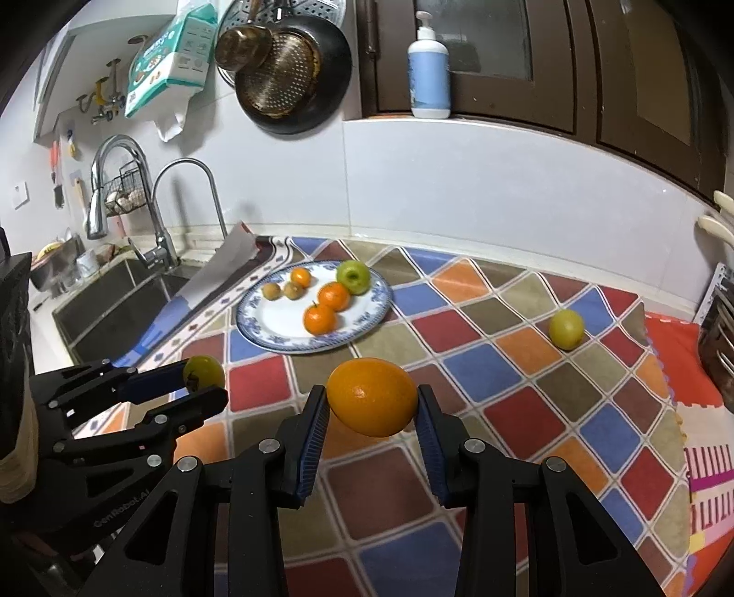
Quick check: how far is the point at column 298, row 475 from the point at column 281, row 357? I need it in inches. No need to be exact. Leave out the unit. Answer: 10
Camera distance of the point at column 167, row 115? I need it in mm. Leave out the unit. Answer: 366
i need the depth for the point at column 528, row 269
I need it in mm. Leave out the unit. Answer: 380
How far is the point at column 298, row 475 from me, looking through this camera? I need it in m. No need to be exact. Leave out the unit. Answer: 0.07
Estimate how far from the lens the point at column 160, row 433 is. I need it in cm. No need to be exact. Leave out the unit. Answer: 9
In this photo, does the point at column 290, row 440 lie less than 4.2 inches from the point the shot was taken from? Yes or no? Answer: Yes.
